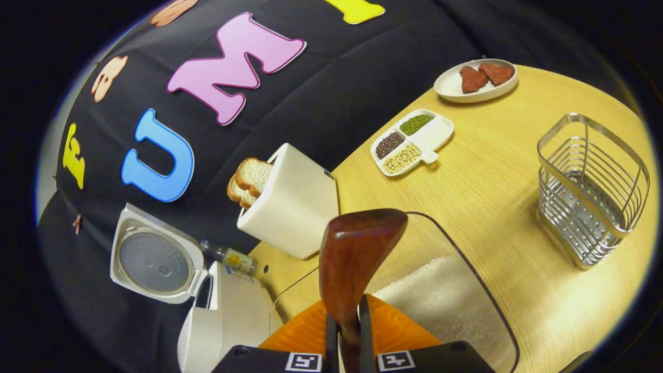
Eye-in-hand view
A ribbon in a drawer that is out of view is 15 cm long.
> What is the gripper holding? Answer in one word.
Handle
> I'd like the distance from the camera to the tabletop at pixel 502,180. Answer in cm. A rough figure will do. Use a full sentence.
The photo places the tabletop at pixel 502,180 at a depth of 19 cm.
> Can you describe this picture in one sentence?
A gripper is seen over a wooden table with a toaster holding bread, a metal basket, a divided tray of beans and an open white appliance, with colourful letters on a black cloth behind.
> In the actual world, the tabletop at pixel 502,180 is how far from point 493,216 in cm? A rough figure will do. Use a full sentence.
Point 493,216 lies at a distance from the tabletop at pixel 502,180 of about 6 cm.
> Give me the depth of the point at pixel 355,259. Answer in cm. A rough figure will do. Use a full sentence.
From the viewpoint of this photo, the point at pixel 355,259 is 8 cm away.
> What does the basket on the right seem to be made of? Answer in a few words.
Shiny metal wire
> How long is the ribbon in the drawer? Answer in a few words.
15 cm long
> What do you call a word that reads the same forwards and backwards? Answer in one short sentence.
It is called a palindrome.
> the depth at point 493,216 in cm? A rough figure will do. Use a full sentence.
The distance from the camera to point 493,216 is 18 cm.
